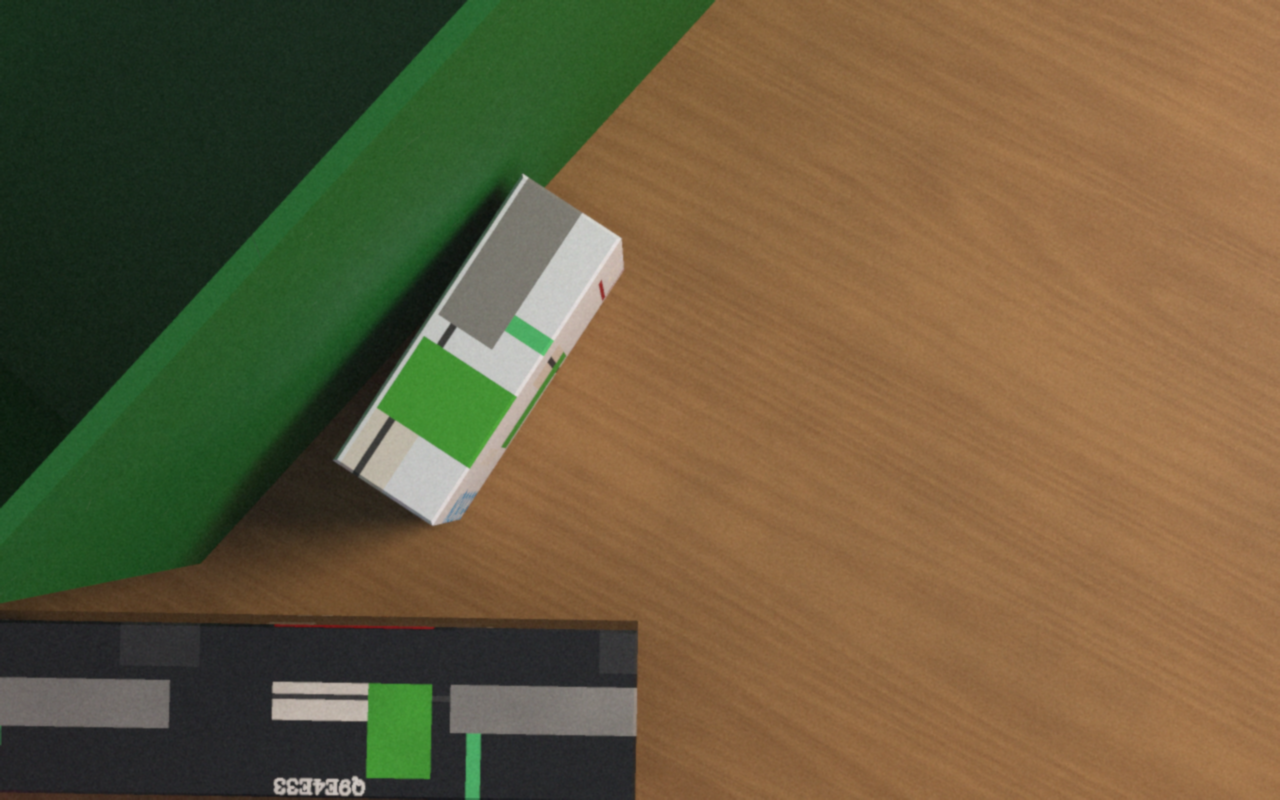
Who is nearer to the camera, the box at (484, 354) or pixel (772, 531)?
the box at (484, 354)
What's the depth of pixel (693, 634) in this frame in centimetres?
58.2cm
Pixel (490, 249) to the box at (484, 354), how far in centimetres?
2.6cm
